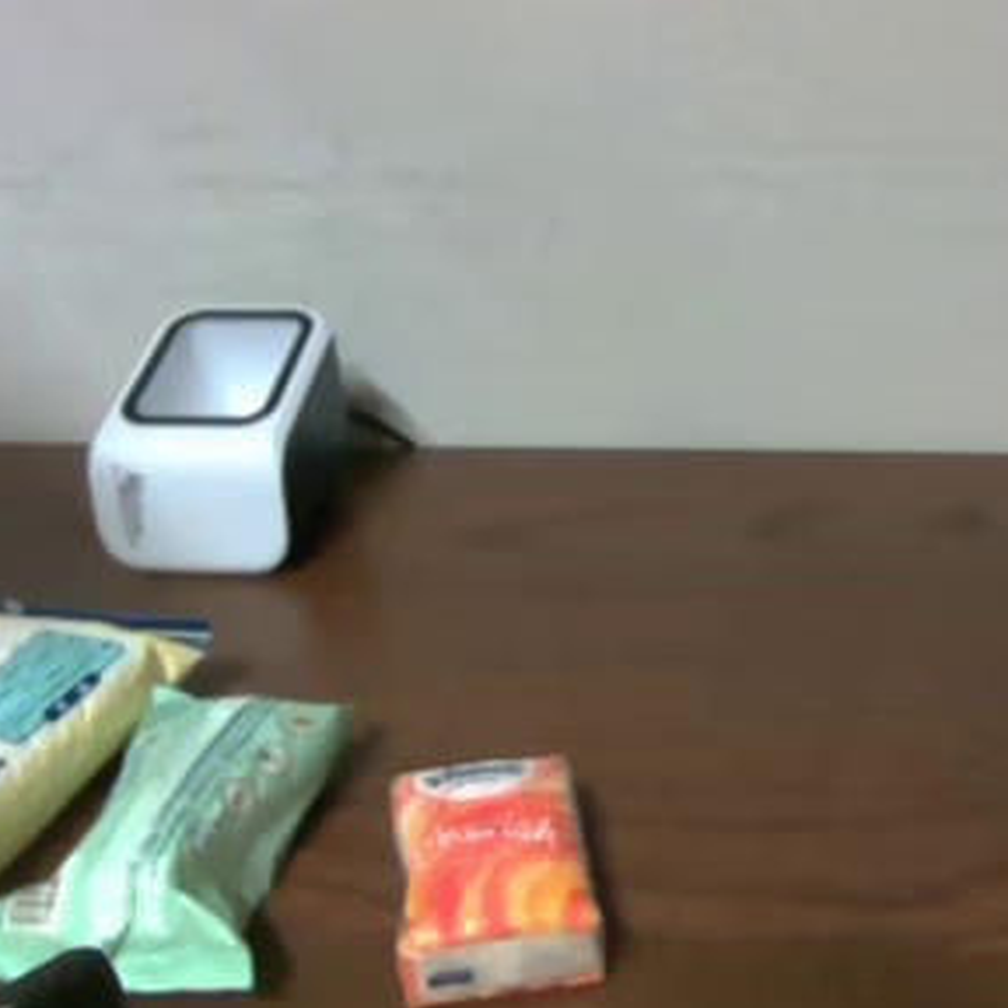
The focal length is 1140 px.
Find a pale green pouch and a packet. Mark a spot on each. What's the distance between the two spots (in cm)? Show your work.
Pale green pouch: pixel (166, 880), depth ≈ 29.2 cm
Packet: pixel (498, 904), depth ≈ 29.1 cm
Offset across the image ≈ 8.6 cm
Depth offset = 29.2 - 29.1 = 0.1 cm
Total distance = √(offset across the image² + depth offset²) = √(8.6² + 0.1²) = 8.6 cm
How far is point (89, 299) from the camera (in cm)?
59.7
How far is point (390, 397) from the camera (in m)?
0.61
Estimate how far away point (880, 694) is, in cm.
41.9
